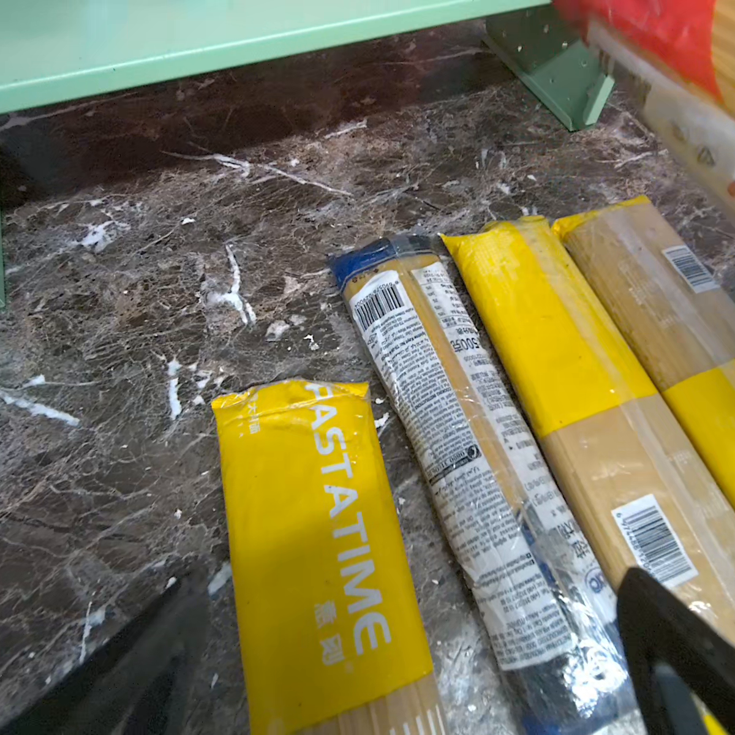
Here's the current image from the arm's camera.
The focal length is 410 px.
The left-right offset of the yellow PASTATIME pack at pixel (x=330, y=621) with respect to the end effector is 3.3 cm to the left.
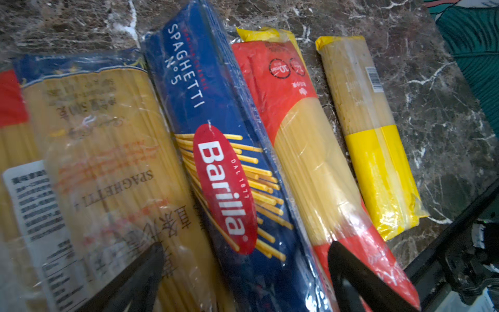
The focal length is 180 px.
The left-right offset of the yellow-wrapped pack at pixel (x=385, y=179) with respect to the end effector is 17.9 cm to the right.
